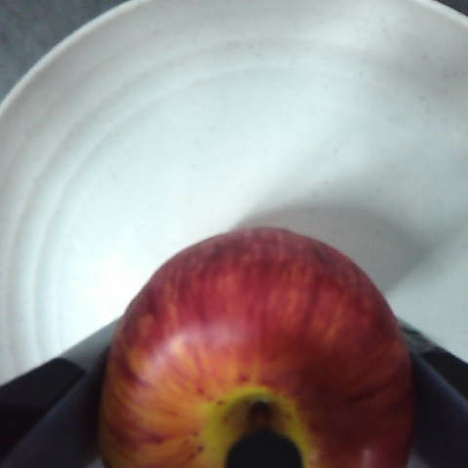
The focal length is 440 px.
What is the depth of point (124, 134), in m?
0.13
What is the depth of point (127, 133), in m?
0.13
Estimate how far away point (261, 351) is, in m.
0.08
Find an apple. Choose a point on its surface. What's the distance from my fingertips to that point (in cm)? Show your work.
Where the fingertips would meet: at (257, 317), depth ~ 13.4 cm
Apple: at (259, 322), depth ~ 7.8 cm
Forward = object depth - fingertip depth = 7.8 - 13.4 = -5.6 cm
Right of the fingertips ~ 0.1 cm
Down from the fingertips ~ -1.0 cm
Distance = sqrt(forward**2 + right**2 + down**2) = sqrt((-5.6)**2 + 0.1**2 + (-1.0)**2) = 5.7 cm
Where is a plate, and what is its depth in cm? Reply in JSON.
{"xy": [380, 129], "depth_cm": 12.6}
